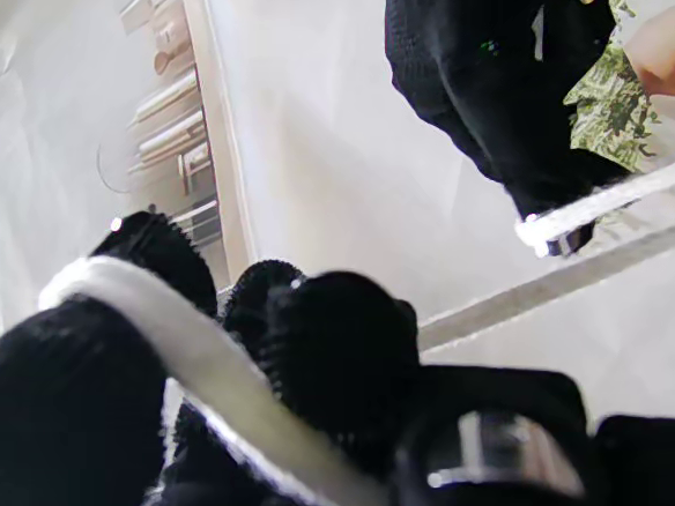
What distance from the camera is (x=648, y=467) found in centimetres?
7.0

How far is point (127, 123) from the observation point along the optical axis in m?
0.82

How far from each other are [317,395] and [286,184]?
627 mm

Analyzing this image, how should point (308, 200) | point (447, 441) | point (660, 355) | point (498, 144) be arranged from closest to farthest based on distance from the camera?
1. point (447, 441)
2. point (498, 144)
3. point (660, 355)
4. point (308, 200)

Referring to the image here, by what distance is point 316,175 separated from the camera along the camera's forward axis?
679mm

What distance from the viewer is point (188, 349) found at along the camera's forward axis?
0.08 metres

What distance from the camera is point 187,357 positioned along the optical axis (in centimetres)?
7.8

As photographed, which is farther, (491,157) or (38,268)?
(38,268)

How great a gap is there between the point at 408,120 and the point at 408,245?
12.8 cm

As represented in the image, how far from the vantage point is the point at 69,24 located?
2.970 feet

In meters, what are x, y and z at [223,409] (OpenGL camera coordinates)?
(-0.014, -0.019, -0.077)

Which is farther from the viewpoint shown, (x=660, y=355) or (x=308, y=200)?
(x=308, y=200)

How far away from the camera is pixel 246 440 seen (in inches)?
3.03

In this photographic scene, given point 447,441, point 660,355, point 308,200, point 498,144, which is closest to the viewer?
point 447,441

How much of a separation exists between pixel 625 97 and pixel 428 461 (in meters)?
0.55

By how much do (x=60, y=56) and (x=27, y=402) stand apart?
964 millimetres

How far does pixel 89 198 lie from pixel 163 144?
0.14m

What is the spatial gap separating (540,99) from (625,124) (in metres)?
0.36

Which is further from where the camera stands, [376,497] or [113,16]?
[113,16]

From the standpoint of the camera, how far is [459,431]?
68 mm

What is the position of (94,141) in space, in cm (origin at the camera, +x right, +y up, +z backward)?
(-32.6, 14.9, -84.8)

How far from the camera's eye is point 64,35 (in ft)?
2.98

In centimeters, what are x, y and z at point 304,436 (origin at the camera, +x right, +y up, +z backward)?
(-0.4, -2.2, -7.7)
